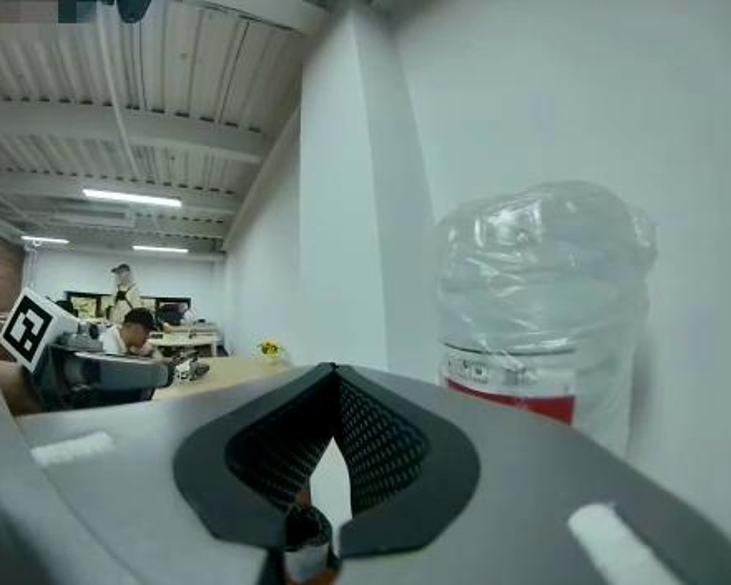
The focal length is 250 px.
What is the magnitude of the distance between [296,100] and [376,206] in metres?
1.556

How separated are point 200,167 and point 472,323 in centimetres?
355.7

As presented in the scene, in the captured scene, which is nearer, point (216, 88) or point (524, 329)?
point (524, 329)

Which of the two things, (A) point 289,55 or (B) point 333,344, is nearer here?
(B) point 333,344

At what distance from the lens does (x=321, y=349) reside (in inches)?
33.60

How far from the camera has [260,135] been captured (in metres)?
2.105

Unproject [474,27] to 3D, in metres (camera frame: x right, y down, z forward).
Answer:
(0.397, -0.845, 0.523)

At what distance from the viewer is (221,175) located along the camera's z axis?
2838mm

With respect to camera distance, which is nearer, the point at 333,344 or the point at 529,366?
the point at 529,366

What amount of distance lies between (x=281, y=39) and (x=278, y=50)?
11.0 centimetres

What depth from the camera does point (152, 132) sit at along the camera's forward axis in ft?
4.874

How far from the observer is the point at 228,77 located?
138.5cm

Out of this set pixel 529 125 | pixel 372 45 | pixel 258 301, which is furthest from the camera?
pixel 258 301

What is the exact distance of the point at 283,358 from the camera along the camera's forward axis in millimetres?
1873

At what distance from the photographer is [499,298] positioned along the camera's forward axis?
233mm

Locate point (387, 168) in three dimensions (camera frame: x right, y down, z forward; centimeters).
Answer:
(6.9, -34.6, 65.3)

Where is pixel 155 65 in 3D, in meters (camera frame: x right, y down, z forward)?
(-1.632, -1.696, 1.047)

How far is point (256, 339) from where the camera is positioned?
2567 millimetres

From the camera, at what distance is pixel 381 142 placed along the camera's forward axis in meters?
0.649

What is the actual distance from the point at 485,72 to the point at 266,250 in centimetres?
215.9

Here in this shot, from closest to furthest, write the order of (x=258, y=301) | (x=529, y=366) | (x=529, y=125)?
(x=529, y=366), (x=529, y=125), (x=258, y=301)

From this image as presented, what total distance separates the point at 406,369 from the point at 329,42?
136.1cm

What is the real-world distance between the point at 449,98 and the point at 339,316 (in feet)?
2.617
